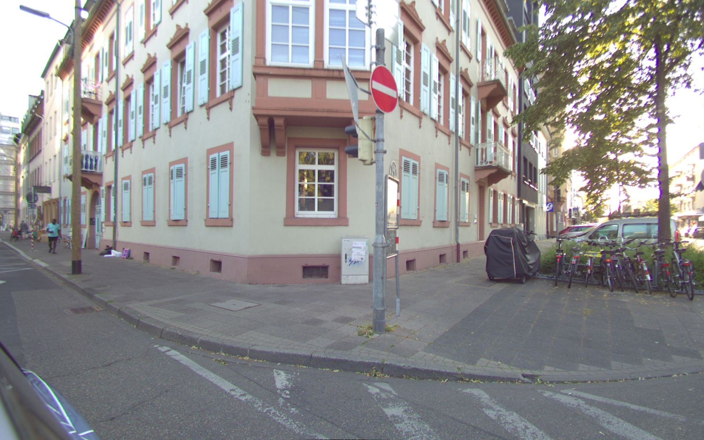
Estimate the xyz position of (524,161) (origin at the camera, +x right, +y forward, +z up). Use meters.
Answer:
(12.60, 25.86, 3.95)

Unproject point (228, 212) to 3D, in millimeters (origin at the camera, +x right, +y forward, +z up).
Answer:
(-2850, 8868, 153)

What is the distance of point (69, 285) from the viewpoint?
895 centimetres

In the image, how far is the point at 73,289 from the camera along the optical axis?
859cm

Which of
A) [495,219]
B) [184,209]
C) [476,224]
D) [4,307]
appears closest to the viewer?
[4,307]

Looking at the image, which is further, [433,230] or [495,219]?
[495,219]

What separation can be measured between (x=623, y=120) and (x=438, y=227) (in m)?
7.79

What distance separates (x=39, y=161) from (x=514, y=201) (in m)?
41.0

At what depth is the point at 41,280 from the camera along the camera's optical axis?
32.7 ft

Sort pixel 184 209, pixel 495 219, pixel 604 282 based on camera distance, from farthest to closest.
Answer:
pixel 495 219
pixel 184 209
pixel 604 282

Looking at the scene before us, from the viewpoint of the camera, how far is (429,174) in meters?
11.0

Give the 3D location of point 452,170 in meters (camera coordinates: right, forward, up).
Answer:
(3.70, 12.76, 1.63)

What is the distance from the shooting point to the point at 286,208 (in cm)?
830

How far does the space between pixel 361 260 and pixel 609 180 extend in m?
25.3

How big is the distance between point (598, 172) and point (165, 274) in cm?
2842

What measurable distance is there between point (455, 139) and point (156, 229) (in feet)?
35.3

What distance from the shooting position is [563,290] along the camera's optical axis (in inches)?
306

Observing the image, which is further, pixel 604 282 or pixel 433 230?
pixel 433 230

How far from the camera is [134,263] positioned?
13.1 metres

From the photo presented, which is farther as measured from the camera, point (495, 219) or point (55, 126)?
point (55, 126)

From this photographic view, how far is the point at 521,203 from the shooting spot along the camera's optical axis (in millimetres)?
24593

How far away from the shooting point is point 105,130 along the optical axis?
56.8 ft

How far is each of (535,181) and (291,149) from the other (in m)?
27.3
